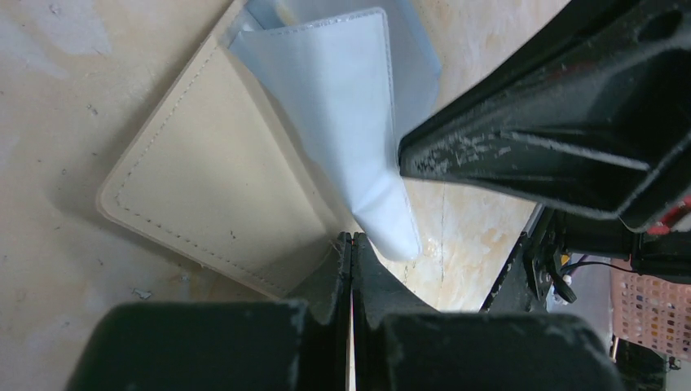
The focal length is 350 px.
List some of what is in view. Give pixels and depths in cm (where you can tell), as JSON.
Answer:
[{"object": "clear sleeve", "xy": [342, 106]}, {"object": "card holder", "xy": [220, 179], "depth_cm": 11.2}]

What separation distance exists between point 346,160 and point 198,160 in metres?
0.052

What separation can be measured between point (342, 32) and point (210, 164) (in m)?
0.062

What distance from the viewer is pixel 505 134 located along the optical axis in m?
0.117

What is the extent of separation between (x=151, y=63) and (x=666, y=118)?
0.153 m

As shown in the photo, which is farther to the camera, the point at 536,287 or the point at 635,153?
the point at 536,287

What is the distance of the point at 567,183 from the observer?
0.131 metres

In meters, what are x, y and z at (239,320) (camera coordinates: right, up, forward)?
(-0.010, -0.012, 0.033)

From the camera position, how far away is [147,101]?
0.319 feet

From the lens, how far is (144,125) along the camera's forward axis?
97mm

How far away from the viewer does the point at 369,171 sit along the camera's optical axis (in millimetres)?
140

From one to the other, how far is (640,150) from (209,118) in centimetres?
13.8

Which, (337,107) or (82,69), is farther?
(337,107)

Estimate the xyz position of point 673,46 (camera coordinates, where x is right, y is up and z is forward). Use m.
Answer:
(0.081, 0.038, 0.088)

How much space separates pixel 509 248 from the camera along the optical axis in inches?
12.16

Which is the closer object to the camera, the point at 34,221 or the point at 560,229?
the point at 34,221

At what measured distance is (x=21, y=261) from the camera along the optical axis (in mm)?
80

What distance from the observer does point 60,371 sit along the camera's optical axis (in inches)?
3.41
